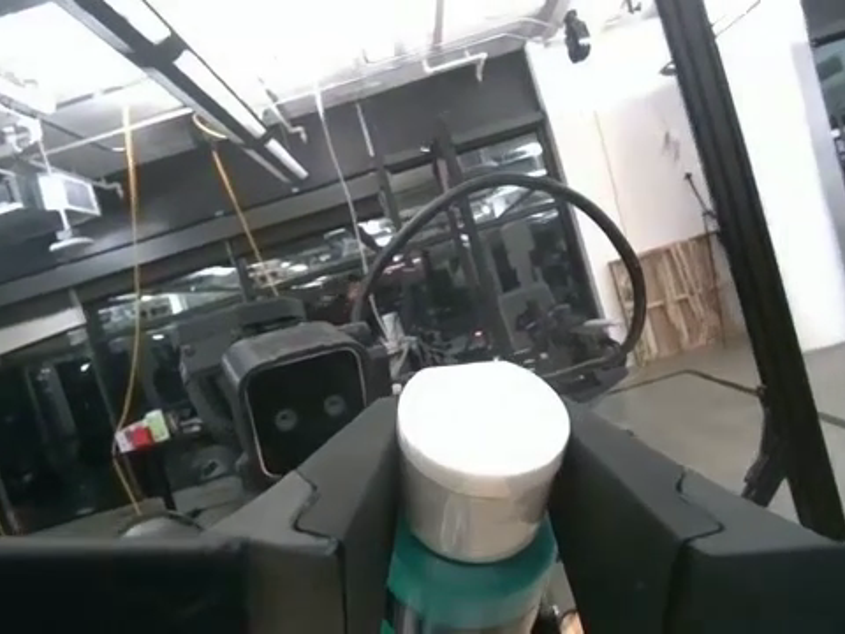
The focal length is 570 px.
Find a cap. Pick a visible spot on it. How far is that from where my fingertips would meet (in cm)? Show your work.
Where the fingertips would meet: at (478, 422), depth ≈ 11.0 cm
Cap: at (483, 437), depth ≈ 8.5 cm
Forward = object depth - fingertip depth = 8.5 - 11.0 = -2.5 cm
Right of the fingertips ≈ -0.2 cm
Down from the fingertips ≈ -0.2 cm
Straight-line distance = √(forward² + right² + down²) = √((-2.5)² + (-0.2)² + (-0.2)²) = 2.5 cm
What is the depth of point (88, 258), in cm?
436.1
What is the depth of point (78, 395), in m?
4.352
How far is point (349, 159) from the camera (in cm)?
440.6
